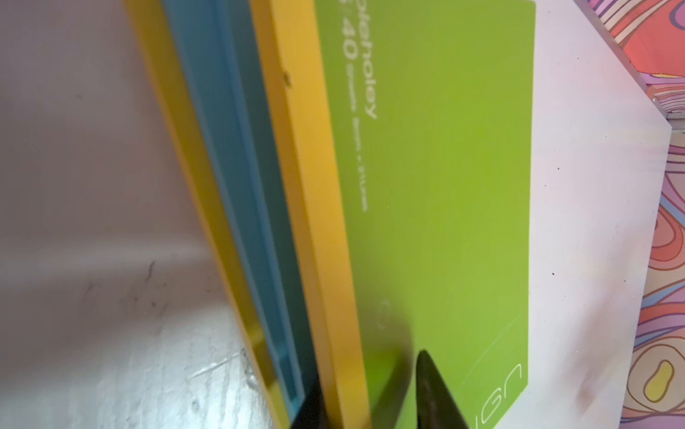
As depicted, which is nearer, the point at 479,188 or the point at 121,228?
the point at 121,228

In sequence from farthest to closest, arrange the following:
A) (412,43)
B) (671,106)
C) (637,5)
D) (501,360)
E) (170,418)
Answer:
(671,106)
(637,5)
(501,360)
(170,418)
(412,43)

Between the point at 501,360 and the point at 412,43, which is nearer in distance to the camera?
the point at 412,43

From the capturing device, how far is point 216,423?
4.47 inches

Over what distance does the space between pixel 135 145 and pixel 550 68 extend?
25.9 cm

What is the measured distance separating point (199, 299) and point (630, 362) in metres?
0.93

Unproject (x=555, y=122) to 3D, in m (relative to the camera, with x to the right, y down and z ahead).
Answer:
(0.173, -0.070, 0.228)

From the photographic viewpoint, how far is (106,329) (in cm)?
9.2

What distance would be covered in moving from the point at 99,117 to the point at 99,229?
0.086ft

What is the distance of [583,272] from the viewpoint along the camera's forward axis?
0.32 m

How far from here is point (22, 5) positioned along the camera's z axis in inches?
2.83

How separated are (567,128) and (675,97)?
487 millimetres

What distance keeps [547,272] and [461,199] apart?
207 mm

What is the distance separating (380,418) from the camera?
8.5 centimetres

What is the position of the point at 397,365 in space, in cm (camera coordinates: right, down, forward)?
(1.7, 4.1, 9.1)

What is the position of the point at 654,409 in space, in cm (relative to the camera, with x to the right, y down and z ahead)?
(67.1, 39.4, 61.2)

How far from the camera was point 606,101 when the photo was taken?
28.8 centimetres

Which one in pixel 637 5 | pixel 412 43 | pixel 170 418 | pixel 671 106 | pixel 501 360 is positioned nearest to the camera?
pixel 412 43

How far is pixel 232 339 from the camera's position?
11.1 centimetres

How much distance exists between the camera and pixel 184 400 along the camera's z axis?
106mm

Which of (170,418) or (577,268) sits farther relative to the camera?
(577,268)

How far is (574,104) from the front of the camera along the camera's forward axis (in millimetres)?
244

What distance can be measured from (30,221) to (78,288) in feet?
0.06
